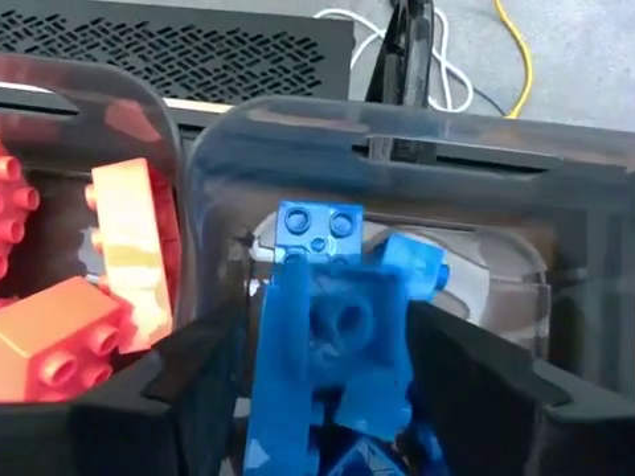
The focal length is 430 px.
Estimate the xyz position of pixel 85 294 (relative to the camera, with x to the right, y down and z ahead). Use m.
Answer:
(-0.074, 0.018, 0.132)

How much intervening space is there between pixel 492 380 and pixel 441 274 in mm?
71

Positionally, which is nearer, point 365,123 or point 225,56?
point 365,123

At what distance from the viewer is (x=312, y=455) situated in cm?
12.1

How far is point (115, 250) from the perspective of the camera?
14.1 centimetres

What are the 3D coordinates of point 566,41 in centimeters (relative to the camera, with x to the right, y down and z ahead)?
(61.7, -48.8, 109.3)

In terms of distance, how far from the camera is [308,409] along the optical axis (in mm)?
120

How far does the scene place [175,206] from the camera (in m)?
0.156

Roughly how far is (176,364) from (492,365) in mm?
51

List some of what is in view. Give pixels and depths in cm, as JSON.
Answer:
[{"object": "blue bin", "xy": [581, 238], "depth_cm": 16.3}, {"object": "blue brick", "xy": [327, 324], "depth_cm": 12.6}]

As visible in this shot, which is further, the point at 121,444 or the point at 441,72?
the point at 441,72

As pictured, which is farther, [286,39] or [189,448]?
[286,39]

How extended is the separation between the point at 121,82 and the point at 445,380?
0.335ft

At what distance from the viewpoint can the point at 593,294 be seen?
159mm

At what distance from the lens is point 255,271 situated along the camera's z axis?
15.6cm

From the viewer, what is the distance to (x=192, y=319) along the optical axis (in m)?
0.120

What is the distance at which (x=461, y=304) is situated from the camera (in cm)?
16.1

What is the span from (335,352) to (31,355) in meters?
0.083
